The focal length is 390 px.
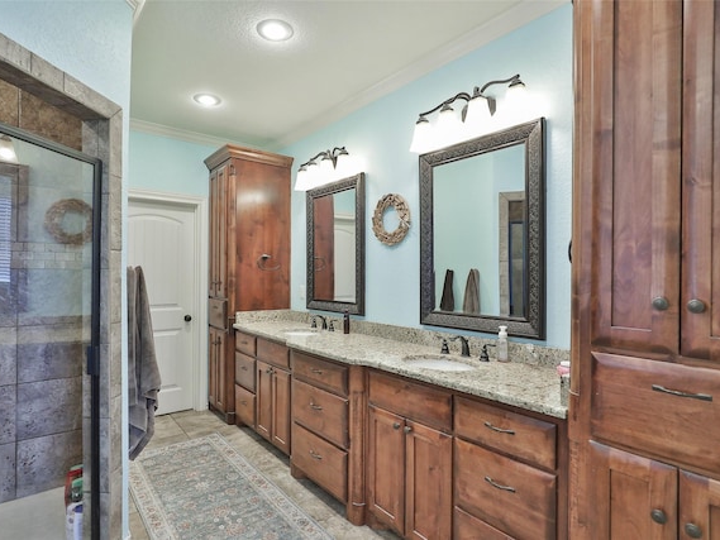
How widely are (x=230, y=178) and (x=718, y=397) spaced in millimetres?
3515

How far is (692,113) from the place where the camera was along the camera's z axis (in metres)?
1.08

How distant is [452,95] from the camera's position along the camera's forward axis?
2.45 metres

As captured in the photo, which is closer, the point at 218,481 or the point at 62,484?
the point at 62,484

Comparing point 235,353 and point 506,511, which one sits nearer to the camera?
point 506,511

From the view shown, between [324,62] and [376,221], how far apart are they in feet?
3.68

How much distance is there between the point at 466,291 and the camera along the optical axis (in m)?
2.35

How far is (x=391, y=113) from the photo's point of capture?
9.38 feet

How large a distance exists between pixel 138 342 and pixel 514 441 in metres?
1.85

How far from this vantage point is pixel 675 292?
111 cm

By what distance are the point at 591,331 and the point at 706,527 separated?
1.81 ft

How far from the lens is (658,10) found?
114 centimetres

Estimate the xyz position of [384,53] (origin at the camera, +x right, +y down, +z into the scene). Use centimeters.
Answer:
(15, -137, 250)

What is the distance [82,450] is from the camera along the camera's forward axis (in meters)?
1.82

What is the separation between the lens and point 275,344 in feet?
9.67

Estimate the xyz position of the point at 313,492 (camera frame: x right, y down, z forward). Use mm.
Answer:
(-299, 1411, 2492)

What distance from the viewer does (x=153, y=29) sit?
2.22m

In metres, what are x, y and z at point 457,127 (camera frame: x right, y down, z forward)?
(0.57, -0.84, 2.35)

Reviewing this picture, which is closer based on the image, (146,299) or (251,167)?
(146,299)

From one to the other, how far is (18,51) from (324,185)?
7.58ft

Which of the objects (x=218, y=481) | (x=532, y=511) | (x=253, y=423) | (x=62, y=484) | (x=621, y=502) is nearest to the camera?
(x=621, y=502)

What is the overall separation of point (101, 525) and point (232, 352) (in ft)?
6.36

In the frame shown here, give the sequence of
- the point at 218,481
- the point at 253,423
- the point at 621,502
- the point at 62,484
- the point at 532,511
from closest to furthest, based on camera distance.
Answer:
1. the point at 621,502
2. the point at 532,511
3. the point at 62,484
4. the point at 218,481
5. the point at 253,423
